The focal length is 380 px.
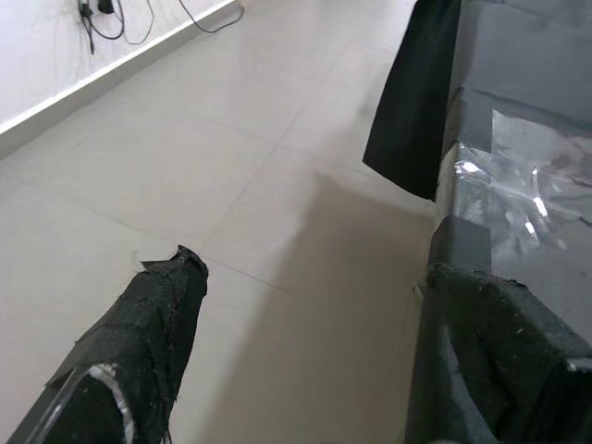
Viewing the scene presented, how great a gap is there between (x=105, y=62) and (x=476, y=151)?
1.407 meters

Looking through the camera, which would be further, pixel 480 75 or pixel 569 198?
pixel 480 75

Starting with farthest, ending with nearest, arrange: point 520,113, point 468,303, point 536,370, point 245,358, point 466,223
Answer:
point 245,358
point 520,113
point 466,223
point 468,303
point 536,370

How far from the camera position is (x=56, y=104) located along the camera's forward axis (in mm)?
1174

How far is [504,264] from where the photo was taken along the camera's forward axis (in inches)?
6.94

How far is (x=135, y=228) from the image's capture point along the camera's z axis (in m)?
1.018

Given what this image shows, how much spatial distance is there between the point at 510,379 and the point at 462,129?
0.236m

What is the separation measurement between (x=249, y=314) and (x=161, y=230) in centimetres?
34.8

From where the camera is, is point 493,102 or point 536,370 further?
point 493,102

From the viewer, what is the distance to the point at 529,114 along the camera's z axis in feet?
0.955

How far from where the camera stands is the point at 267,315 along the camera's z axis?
88.2 cm

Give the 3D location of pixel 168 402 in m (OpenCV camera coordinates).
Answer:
(-0.026, 0.036, 0.075)

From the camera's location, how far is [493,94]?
12.06 inches

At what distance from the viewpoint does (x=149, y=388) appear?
68 mm

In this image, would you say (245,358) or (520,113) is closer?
(520,113)

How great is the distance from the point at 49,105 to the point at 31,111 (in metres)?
0.065

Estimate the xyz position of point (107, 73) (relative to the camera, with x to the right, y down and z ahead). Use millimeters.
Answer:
(-669, -528, 1328)

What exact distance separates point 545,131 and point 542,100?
0.052 metres

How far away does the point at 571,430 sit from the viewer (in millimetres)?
64

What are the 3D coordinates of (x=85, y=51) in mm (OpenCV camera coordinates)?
(-678, -551, 1207)

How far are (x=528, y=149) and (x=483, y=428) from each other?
8.52 inches

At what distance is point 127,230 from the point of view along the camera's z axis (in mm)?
1009

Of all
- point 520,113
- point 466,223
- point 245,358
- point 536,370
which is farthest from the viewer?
point 245,358
